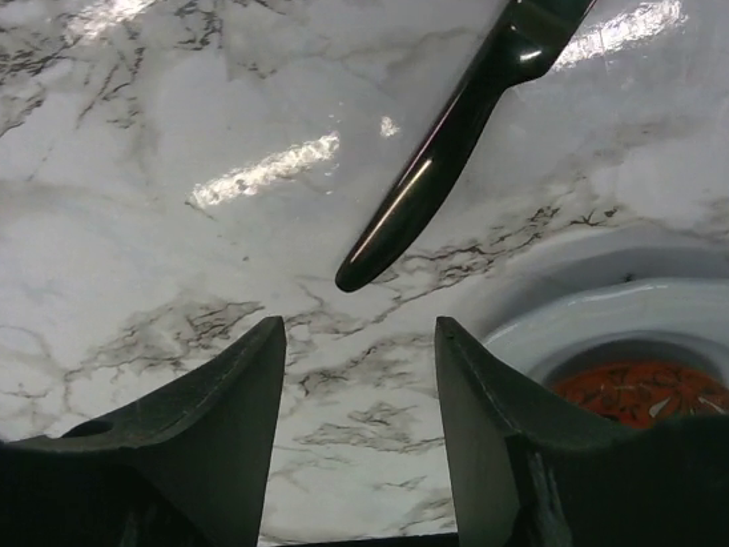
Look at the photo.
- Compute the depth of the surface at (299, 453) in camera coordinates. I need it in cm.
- 29.2 centimeters
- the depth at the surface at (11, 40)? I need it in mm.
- 163 millimeters
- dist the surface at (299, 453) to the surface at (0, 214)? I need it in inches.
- 7.2 inches
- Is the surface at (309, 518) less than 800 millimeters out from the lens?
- yes
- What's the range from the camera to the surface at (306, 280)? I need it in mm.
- 208 millimeters
